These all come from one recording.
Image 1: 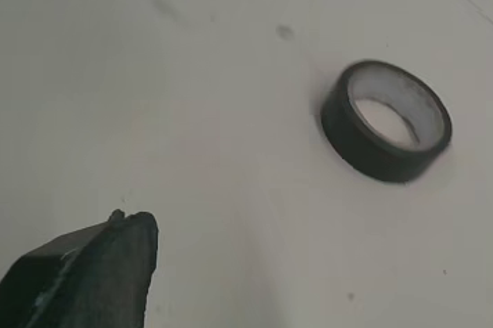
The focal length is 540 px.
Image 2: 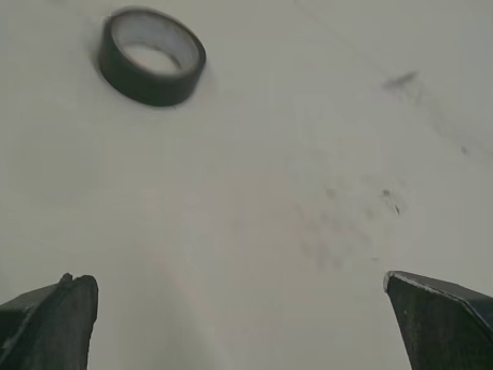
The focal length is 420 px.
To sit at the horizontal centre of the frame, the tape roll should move right.
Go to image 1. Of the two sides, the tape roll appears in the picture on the right.
